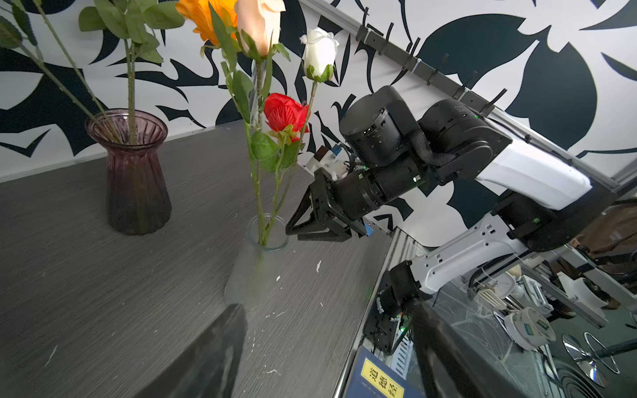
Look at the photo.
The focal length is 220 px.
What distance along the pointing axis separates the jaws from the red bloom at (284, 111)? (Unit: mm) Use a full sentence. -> The gripper's remaining advance to be level with the red bloom at (284, 111) is 300 mm.
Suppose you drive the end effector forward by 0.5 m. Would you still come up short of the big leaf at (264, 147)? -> no
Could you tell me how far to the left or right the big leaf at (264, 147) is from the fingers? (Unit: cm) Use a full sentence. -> For the fingers to line up with the big leaf at (264, 147), the hand should shift 7.9 cm to the left.
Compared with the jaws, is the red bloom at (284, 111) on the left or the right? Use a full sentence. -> Relative to the end effector, the red bloom at (284, 111) falls on the left.
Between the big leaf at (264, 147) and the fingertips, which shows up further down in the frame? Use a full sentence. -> In the frame, the fingertips appear further down.
